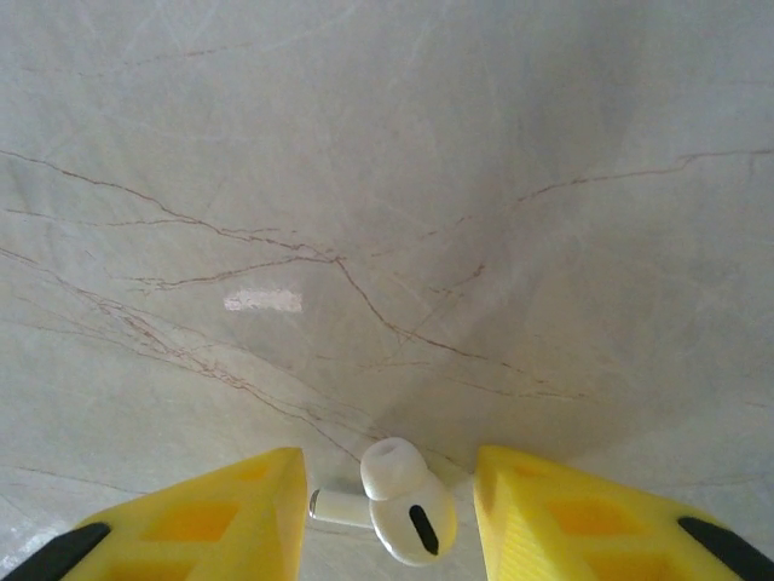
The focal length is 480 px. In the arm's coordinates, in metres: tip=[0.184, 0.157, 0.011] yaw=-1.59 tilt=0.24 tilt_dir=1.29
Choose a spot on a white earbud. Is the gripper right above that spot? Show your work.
White earbud: pixel (406, 507)
Going straight down, the gripper lands at: (388, 471)
Error right in the image ≈ 0.005 m
Error up in the image ≈ -0.003 m
Image right, in the arm's axes = (cos(yaw), sin(yaw)) = (cos(-1.59), sin(-1.59)) = (-0.019, -1.000)
Image up, in the arm's axes = (-sin(yaw), cos(yaw)) = (1.000, -0.019)
Move = error right · image right + error up · image up = 0.005 · (-0.019, -1.000) + (-0.003) · (1.000, -0.019) = (-0.003, -0.005) m
Target = tip + move = (0.184, 0.157) + (-0.003, -0.005) = (0.181, 0.152) m
Distance to move = √((-0.003)² + (-0.005)²) = 0.006 m
Lined up (within 0.02 m)? 0.006 < 0.02, so yes
